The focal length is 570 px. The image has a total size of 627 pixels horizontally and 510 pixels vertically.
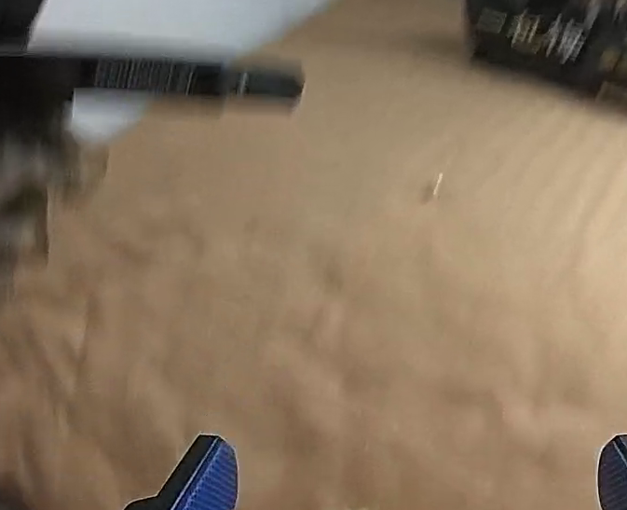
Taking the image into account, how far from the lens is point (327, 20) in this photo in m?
0.714

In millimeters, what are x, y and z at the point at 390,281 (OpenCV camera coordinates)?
(48, 16, 353)

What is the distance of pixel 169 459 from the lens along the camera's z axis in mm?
292

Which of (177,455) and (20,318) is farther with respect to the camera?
(20,318)

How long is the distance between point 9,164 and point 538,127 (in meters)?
0.405

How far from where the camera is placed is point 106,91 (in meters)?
0.189

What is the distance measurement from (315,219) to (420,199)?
3.03 inches

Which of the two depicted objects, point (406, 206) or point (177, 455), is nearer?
point (177, 455)

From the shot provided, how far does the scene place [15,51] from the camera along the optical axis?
170mm

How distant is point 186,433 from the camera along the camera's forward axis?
30.2cm

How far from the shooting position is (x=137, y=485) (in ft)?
0.929

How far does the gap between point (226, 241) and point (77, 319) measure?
0.124 meters

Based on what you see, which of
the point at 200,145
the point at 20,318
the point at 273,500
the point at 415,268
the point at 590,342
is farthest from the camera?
the point at 200,145

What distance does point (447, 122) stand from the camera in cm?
47.9

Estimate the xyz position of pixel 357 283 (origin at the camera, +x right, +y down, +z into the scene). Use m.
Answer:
(0.027, 0.018, 0.357)

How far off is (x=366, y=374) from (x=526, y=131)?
268 mm

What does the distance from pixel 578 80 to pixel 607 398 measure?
13.50 inches

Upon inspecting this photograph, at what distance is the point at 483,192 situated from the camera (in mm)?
400

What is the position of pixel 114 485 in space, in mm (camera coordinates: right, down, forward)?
(-114, 122, 285)

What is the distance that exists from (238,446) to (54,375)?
15.1 cm

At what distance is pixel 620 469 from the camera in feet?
0.300

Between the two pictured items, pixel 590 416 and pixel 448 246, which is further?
pixel 448 246

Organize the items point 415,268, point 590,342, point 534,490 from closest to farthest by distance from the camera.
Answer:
point 534,490
point 590,342
point 415,268
